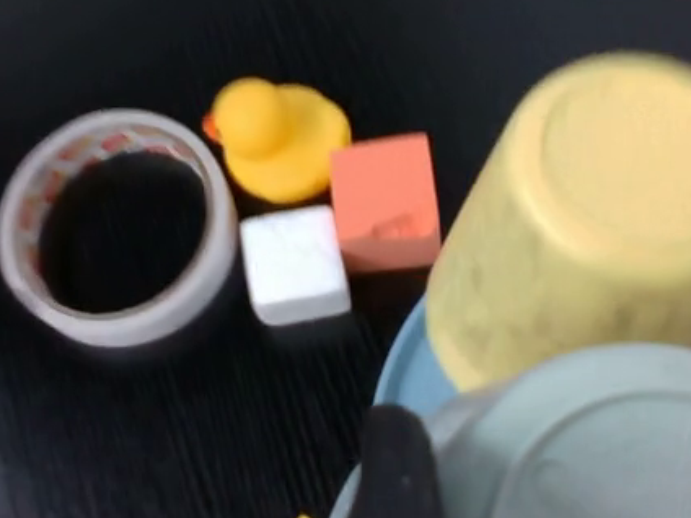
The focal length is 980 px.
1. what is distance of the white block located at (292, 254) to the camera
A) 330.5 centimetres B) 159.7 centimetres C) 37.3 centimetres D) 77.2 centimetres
C
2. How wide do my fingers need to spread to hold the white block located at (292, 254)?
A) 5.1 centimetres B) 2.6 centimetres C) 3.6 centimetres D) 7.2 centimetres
C
